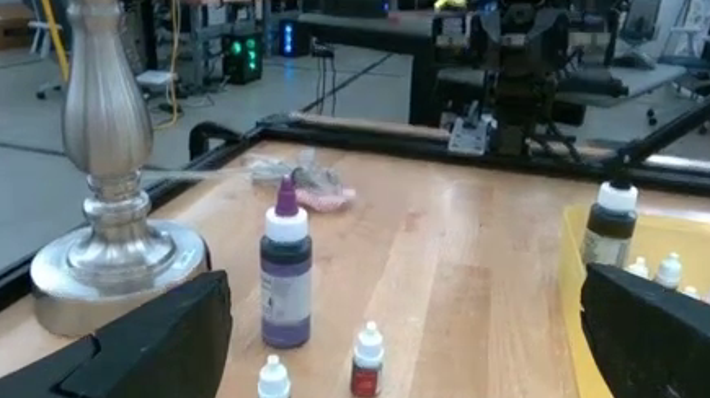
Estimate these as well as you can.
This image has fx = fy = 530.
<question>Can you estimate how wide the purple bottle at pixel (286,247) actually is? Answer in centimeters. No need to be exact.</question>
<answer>3 centimeters</answer>
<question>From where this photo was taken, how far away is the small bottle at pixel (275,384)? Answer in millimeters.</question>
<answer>282 millimeters</answer>
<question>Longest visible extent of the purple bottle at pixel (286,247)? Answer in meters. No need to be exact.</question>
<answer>0.12 meters</answer>
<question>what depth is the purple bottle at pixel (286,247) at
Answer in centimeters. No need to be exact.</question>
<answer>33 centimeters</answer>
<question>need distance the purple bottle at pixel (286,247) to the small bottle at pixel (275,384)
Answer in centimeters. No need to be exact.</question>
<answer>8 centimeters</answer>
